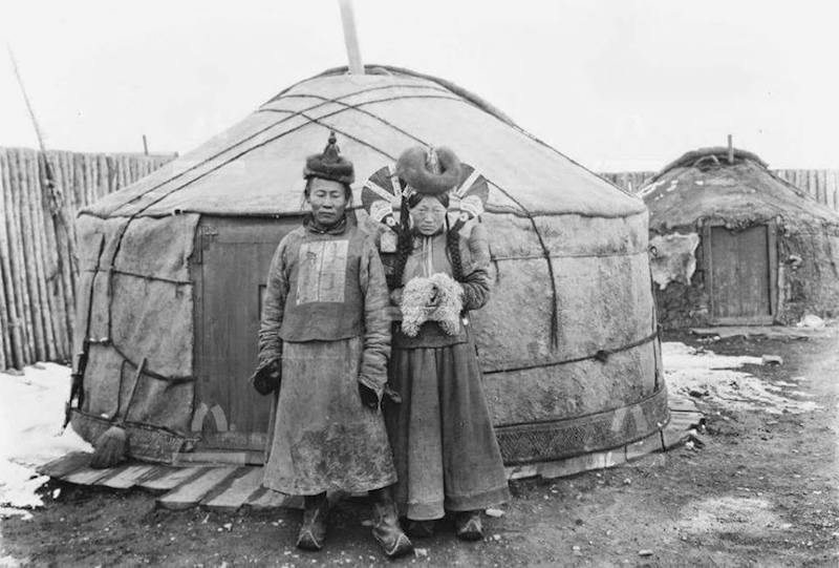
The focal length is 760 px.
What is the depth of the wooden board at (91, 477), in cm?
390.8
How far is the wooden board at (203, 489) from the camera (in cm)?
364.8
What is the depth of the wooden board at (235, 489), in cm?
360.0
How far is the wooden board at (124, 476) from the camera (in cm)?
390.6
